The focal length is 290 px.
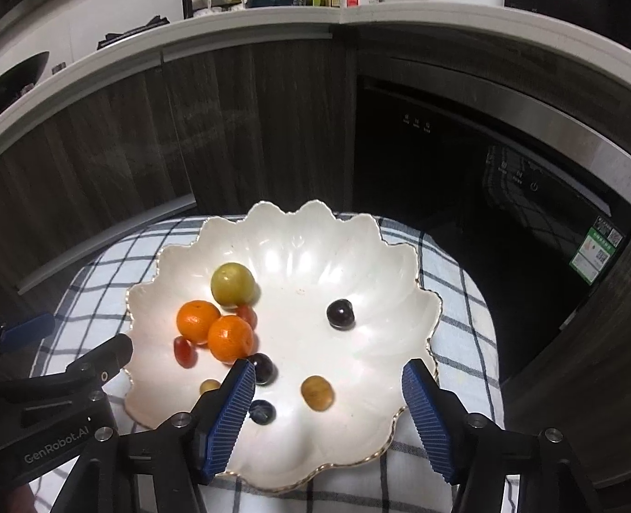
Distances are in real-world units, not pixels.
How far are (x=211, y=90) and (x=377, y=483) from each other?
25.86 inches

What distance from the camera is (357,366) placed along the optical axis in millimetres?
240

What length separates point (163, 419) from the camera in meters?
0.17

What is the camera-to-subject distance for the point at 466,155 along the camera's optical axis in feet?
1.28

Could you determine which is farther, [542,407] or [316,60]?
[316,60]

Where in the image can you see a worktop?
[326,16]

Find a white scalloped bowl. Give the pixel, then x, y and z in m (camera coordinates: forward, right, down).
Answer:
(370, 286), at (0.282, 0.056, 0.030)

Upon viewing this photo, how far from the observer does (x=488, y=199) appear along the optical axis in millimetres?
383

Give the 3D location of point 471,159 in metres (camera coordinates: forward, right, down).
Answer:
(0.385, 0.242, -0.160)

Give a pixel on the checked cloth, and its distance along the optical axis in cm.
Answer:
(458,319), 27.2 cm

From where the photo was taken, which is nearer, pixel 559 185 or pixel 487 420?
pixel 487 420

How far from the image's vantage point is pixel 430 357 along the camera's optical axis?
0.18m

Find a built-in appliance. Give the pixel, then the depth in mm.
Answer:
[486,162], 360 mm

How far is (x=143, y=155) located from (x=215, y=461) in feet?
2.00

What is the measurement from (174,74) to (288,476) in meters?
0.62

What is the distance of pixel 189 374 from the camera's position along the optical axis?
9.34 inches

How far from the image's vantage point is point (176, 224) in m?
0.43

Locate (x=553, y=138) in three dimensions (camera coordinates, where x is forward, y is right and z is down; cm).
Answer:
(23.8, 28.7, -15.8)

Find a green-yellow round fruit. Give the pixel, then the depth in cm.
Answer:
(232, 283), 27.4 cm

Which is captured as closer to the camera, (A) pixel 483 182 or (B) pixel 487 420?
(B) pixel 487 420

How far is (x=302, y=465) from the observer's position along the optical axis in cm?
15.3

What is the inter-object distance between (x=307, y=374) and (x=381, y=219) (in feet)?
0.83
